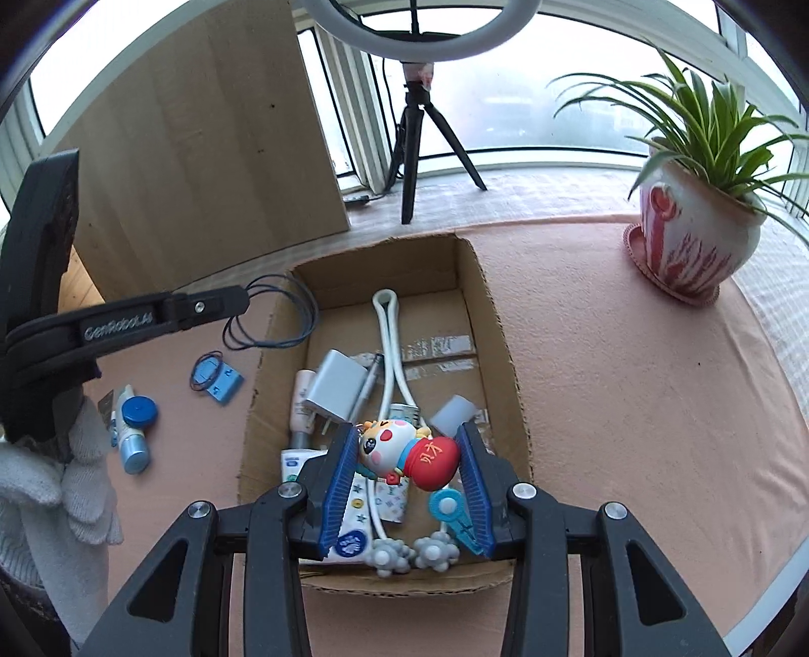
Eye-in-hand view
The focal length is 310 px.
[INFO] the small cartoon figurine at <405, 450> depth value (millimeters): 112
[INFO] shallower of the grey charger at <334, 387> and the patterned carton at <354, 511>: patterned carton
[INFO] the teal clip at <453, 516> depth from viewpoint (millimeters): 164
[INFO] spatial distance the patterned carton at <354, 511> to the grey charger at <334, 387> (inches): 4
